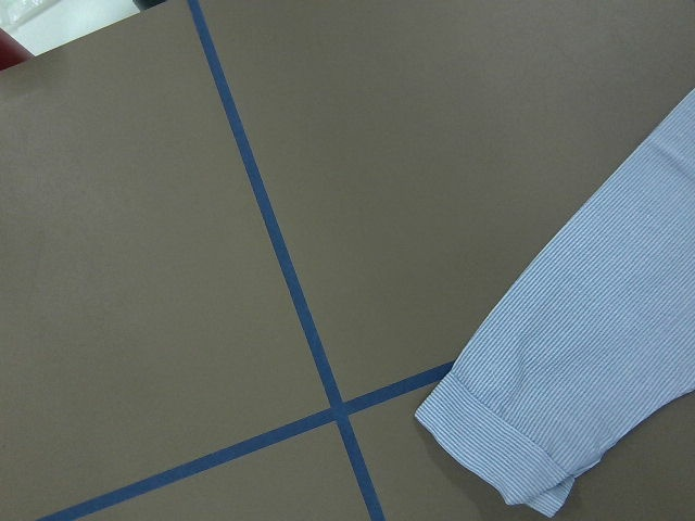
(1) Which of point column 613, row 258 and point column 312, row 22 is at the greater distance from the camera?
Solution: Point column 312, row 22
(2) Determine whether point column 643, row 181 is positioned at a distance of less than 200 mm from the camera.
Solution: No
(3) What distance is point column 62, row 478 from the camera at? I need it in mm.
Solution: Roughly 396 mm
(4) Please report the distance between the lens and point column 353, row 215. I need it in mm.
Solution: Roughly 412 mm
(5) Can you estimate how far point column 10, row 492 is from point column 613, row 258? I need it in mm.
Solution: Roughly 506 mm
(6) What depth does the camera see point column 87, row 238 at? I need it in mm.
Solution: Roughly 431 mm
